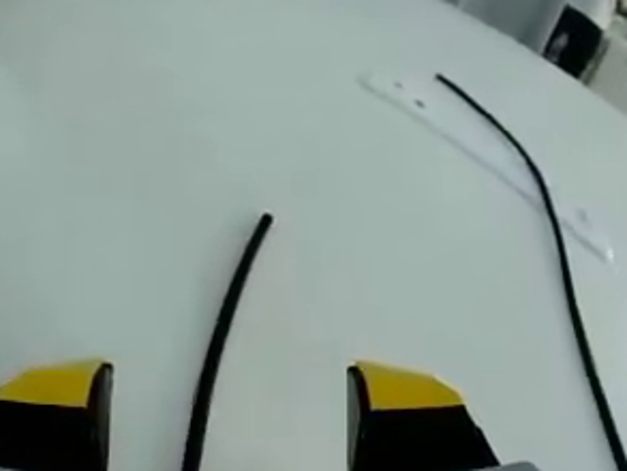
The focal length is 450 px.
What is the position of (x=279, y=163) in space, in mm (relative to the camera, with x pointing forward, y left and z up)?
(296, 22, 47)

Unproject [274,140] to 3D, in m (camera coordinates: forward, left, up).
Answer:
(0.315, 0.027, 0.067)

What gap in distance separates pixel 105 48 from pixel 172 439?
0.325m

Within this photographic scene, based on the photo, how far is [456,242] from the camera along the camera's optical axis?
29.8 centimetres

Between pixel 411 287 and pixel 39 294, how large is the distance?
194 millimetres

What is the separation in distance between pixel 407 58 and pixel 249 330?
0.439 m

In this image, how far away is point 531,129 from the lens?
500 millimetres

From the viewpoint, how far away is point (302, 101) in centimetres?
36.6

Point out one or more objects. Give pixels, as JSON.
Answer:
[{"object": "cable", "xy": [206, 388]}]

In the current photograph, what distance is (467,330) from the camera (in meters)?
0.247

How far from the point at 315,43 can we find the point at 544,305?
357 mm

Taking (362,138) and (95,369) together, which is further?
(362,138)

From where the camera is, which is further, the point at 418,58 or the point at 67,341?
the point at 418,58

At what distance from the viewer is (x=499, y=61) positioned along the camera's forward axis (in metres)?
0.678

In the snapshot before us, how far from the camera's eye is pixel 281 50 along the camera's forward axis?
1.418ft

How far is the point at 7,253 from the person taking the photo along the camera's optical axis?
181mm

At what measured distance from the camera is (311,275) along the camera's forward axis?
0.787 feet

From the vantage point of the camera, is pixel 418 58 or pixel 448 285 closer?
pixel 448 285
